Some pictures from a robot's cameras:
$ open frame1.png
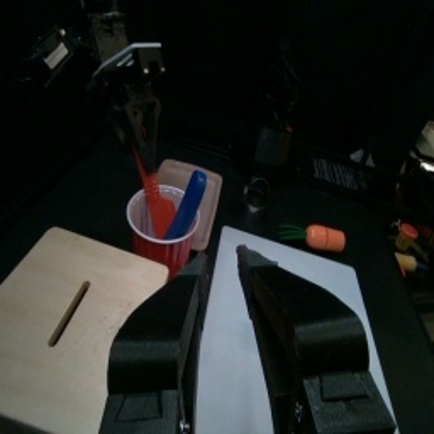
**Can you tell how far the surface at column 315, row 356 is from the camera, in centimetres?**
7.1 centimeters

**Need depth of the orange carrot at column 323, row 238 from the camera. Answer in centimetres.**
51.7 centimeters

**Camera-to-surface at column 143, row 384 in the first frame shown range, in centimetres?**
6.9 centimeters

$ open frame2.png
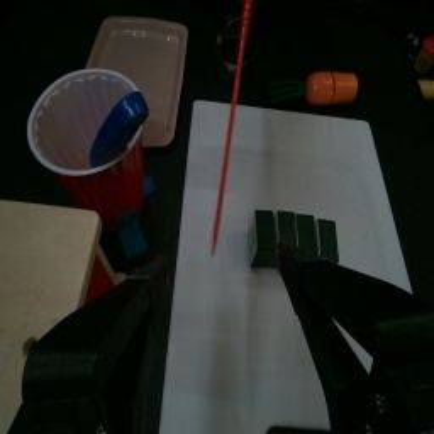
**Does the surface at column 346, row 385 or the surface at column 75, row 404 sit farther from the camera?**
the surface at column 346, row 385

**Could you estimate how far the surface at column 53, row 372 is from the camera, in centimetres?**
6.9 centimeters

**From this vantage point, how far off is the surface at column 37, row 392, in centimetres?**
6.8 centimeters

